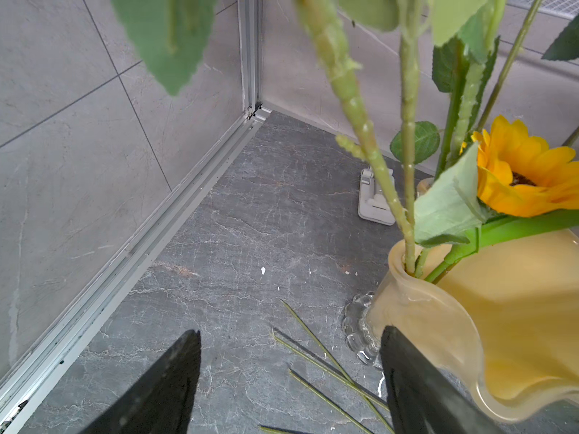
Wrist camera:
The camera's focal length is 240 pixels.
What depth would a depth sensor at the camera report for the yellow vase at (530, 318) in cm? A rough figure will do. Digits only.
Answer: 18
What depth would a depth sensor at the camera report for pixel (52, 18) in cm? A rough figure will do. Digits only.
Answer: 21
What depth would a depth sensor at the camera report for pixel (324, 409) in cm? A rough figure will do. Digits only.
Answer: 29
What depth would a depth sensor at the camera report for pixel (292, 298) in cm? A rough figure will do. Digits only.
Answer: 35
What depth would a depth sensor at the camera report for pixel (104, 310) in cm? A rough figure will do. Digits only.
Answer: 32
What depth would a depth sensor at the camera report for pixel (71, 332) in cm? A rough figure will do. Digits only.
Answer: 32
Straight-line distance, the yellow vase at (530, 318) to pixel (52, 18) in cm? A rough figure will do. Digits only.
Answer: 46
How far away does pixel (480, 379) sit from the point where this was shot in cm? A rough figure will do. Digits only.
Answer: 13
